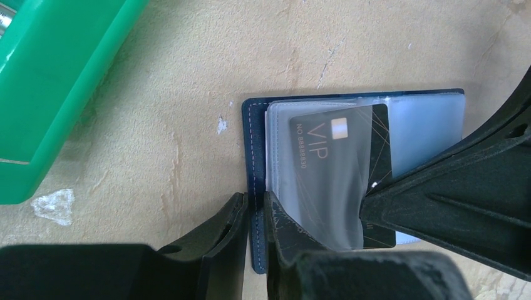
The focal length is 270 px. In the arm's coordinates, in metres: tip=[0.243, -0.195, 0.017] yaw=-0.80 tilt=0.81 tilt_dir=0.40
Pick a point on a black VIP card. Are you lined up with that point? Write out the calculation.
Black VIP card: pixel (340, 137)
Where the gripper would land, going straight down: (251, 195)
Gap right in the image: about 0.051 m
Gap up in the image: about 0.033 m
Image right, in the arm's axes = (cos(yaw), sin(yaw)) = (cos(-0.80), sin(-0.80)) = (0.697, -0.717)
Image up, in the arm's axes = (-sin(yaw), cos(yaw)) = (0.717, 0.697)
Move = gap right * image right + gap up * image up = 0.051 * (0.697, -0.717) + 0.033 * (0.717, 0.697) = (0.059, -0.014) m
Target = tip + move = (0.243, -0.195) + (0.059, -0.014) = (0.302, -0.209) m
Distance to move = sqrt(0.059^2 + (-0.014)^2) = 0.061 m
Lined up (within 0.02 m)? 0.061 >= 0.02, so no
